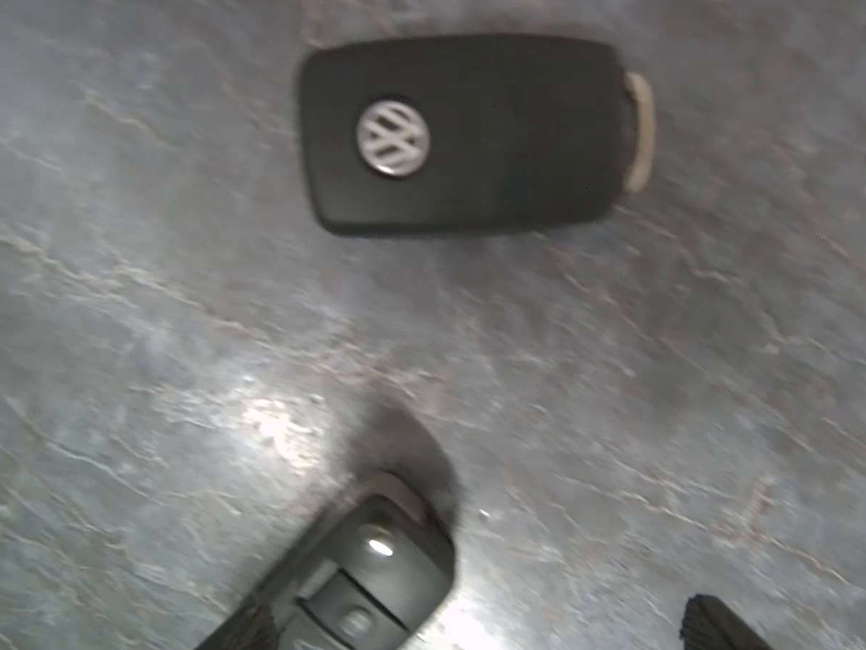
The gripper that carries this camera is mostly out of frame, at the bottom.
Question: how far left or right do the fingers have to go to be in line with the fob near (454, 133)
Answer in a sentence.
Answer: For the fingers to line up with the fob near (454, 133), the hand should shift 0.5cm left.

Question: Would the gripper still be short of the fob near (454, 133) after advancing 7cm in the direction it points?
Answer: No.

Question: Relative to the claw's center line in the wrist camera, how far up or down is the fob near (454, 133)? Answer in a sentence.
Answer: The vertical component of the fob near (454, 133)'s offset from the gripper axis, in the wrist image, is 8.2cm up.

